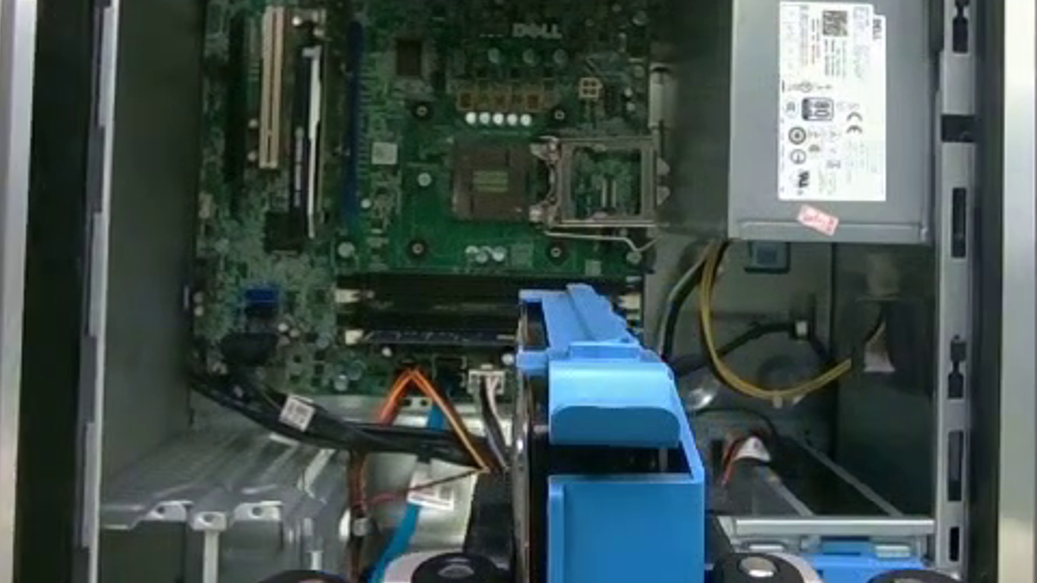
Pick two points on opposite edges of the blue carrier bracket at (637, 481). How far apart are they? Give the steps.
True size ≈ 2.1 cm
Edges: (547, 490), (704, 475)
Size in the image = √((704 - 547)² + (490 - 475)²) = 158 px
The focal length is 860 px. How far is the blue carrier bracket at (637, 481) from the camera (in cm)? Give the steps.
Depth = focal length × true size / size in the image = 860 × 2.1 / 158 = 11.4 cm
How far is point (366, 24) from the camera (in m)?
0.469
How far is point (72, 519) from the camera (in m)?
0.303
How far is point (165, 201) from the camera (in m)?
0.414
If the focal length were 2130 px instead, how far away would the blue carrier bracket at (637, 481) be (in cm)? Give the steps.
Depth = focal length × true size / size in the image = 2130 × 2.1 / 158 = 28.3 cm
